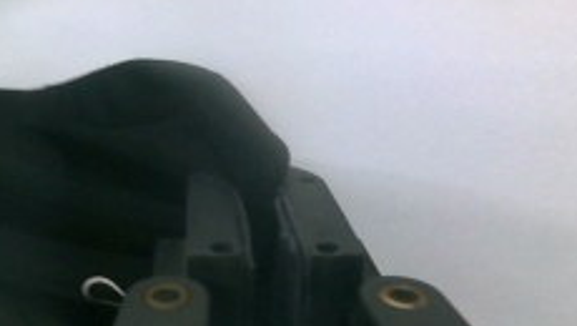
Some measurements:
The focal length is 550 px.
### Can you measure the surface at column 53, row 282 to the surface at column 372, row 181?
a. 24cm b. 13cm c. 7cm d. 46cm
b

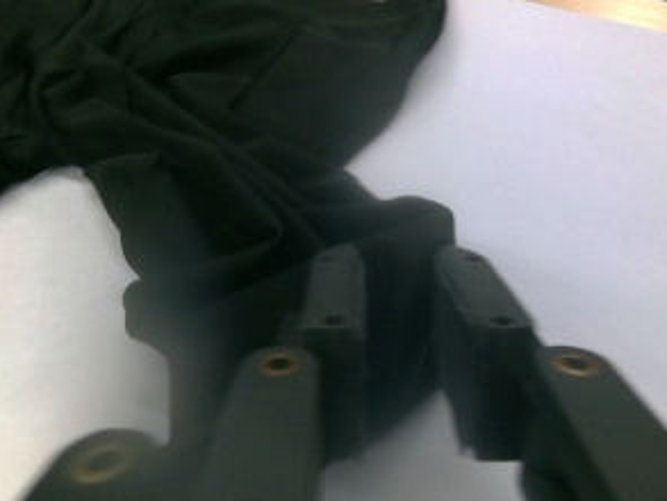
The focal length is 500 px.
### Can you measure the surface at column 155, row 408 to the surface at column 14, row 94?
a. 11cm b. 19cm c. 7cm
b

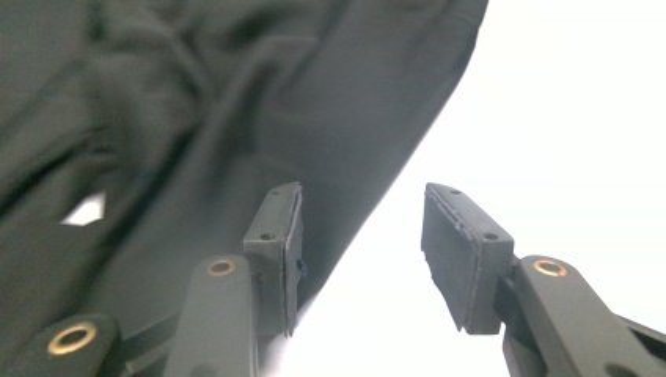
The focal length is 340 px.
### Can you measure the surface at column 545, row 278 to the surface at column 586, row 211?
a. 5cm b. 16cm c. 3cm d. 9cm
d

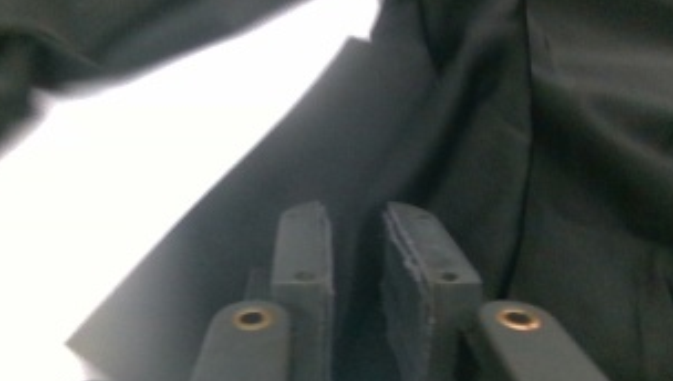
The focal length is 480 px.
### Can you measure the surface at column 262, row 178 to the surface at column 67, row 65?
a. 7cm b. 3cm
a

